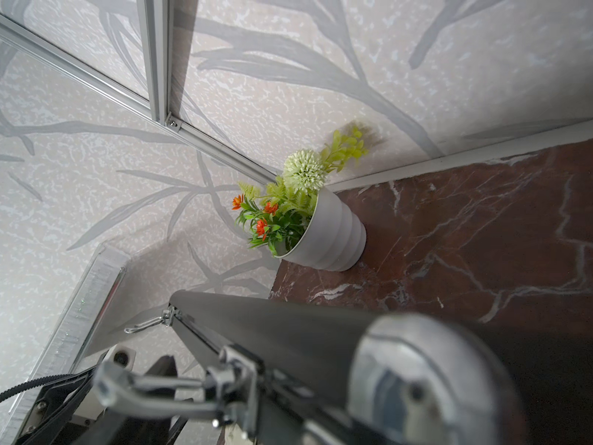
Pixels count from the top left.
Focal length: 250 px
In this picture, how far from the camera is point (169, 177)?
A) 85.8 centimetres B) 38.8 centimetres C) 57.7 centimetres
C
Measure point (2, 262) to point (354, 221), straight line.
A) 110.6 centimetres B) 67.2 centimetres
B
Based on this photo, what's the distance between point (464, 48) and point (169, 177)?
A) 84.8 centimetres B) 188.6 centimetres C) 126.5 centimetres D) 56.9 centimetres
D
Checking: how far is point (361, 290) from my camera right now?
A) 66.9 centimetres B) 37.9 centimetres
B
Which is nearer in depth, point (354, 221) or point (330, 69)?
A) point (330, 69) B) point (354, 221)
A
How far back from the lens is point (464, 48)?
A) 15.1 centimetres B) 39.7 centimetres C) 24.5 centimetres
C
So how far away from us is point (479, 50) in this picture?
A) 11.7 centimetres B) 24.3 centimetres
B
